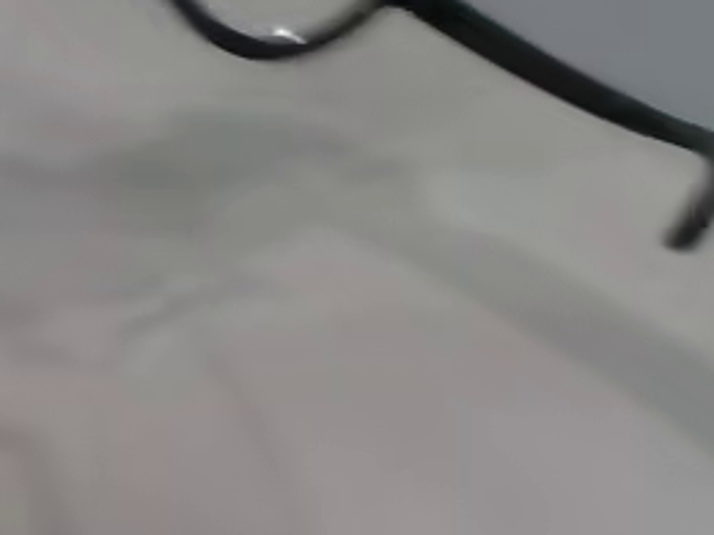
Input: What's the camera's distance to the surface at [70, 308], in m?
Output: 0.443 metres
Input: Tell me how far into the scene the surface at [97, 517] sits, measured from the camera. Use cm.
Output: 36.6 centimetres
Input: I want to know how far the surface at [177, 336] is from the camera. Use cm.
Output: 45.0 centimetres
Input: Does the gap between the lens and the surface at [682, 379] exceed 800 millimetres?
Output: no
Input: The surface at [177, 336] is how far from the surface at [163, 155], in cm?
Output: 12.2 centimetres
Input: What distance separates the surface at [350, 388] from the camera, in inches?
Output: 18.0 inches
